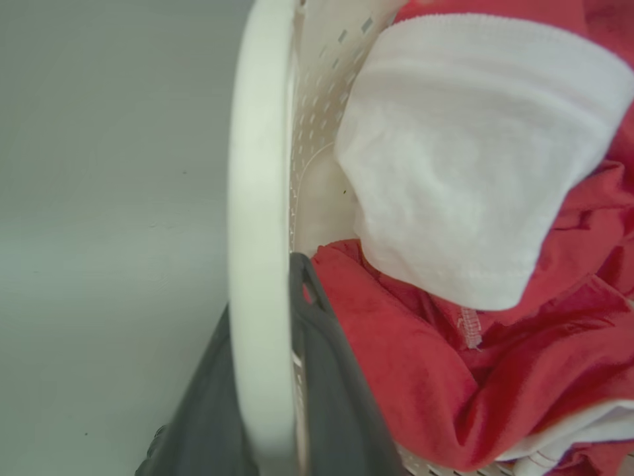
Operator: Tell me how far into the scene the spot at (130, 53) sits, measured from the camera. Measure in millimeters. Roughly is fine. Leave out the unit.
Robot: 354
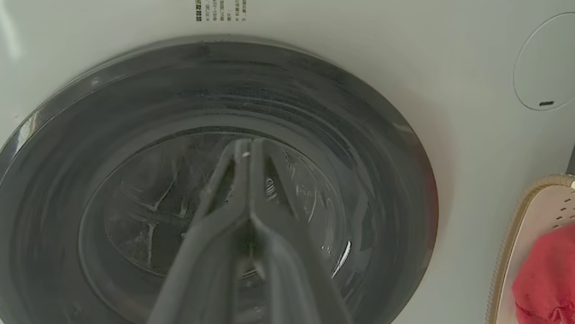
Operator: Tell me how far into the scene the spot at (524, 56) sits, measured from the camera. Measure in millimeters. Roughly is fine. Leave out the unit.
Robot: 484
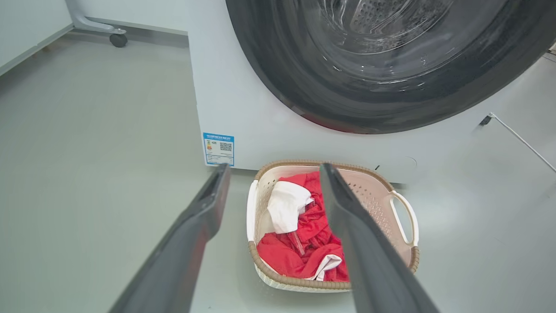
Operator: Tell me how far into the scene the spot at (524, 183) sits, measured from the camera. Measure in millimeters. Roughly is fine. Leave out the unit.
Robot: 860
